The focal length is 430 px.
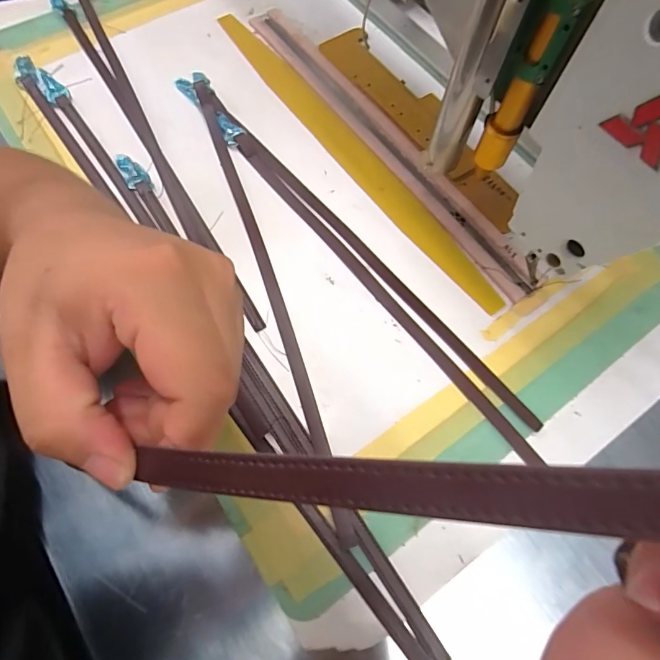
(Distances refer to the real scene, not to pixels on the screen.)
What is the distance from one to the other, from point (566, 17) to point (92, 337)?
294 mm

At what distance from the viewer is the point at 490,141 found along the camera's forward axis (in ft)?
1.075

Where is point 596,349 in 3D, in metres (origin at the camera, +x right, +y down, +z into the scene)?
(0.241, 0.018, 0.386)

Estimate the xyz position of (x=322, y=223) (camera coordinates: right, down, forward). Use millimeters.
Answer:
(-7, -107, 427)

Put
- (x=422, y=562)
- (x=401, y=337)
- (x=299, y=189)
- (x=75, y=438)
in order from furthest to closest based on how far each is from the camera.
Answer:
(x=299, y=189) → (x=401, y=337) → (x=422, y=562) → (x=75, y=438)

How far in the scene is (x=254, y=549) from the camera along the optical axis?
0.319m

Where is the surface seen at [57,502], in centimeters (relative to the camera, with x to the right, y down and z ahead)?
(-20.8, 13.2, 32.6)

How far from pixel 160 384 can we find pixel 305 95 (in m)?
0.458

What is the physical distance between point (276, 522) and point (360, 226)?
11.05 inches

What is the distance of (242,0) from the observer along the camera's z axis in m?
0.549

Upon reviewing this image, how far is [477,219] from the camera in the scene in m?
0.432

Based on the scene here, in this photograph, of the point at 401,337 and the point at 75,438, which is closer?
the point at 75,438

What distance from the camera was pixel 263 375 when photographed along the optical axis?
36.3cm

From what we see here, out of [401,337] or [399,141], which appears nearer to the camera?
[401,337]

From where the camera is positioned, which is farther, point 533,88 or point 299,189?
point 299,189

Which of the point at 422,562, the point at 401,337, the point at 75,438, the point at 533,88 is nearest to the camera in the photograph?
the point at 75,438

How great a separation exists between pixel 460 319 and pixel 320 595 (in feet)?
0.830

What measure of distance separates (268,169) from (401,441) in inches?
11.91

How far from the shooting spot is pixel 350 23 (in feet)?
1.733

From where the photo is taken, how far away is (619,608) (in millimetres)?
110

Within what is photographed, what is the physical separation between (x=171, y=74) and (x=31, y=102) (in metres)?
0.151

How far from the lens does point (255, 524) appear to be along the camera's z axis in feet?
1.057

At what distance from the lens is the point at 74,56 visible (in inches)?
19.51
